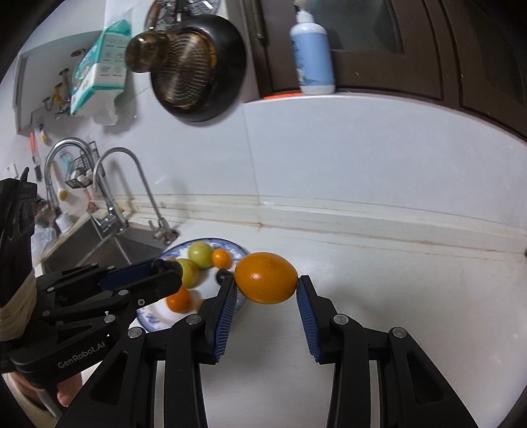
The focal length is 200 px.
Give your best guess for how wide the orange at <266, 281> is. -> I'd estimate 3.6 cm.
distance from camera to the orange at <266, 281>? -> Somewhere near 10.4 cm.
